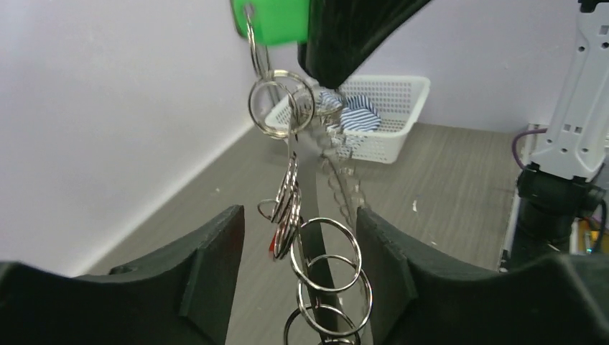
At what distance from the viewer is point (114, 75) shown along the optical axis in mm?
643

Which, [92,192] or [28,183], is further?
[92,192]

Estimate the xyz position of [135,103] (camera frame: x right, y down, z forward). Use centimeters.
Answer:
(-37.8, -15.8, 69.0)

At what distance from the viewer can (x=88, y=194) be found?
648mm

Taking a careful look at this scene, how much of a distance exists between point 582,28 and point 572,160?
15.1 centimetres

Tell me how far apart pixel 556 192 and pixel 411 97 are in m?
0.44

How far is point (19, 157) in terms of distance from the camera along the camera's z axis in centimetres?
54.3

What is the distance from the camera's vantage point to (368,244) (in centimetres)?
11.7

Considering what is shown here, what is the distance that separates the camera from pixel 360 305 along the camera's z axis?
0.46 m

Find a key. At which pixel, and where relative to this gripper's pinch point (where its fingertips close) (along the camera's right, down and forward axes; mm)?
(271, 21), offset (-7, -62, -61)

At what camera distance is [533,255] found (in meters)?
0.45

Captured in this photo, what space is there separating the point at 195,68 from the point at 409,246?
82.3 cm

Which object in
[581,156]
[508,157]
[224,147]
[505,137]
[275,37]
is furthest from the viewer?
[224,147]

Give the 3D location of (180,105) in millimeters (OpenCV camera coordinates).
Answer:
(-313, -175, 783)

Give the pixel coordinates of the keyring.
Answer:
(280,102)

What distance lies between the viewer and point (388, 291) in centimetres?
9.0

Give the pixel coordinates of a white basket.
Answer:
(395, 132)

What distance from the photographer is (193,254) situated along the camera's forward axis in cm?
8.5

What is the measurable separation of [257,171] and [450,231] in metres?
0.46

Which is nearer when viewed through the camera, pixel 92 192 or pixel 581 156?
pixel 581 156
